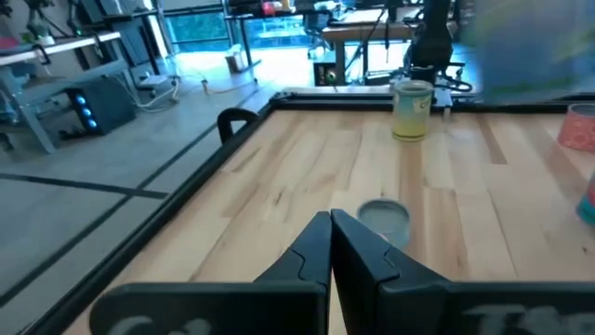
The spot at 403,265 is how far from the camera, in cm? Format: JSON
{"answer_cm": 6.5}
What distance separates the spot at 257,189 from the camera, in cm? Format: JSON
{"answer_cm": 49.7}
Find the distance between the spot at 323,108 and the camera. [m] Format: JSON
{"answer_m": 0.758}
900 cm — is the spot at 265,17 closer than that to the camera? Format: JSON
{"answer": true}
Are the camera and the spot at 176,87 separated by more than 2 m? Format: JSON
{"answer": true}
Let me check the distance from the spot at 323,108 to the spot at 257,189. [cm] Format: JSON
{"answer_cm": 34.6}
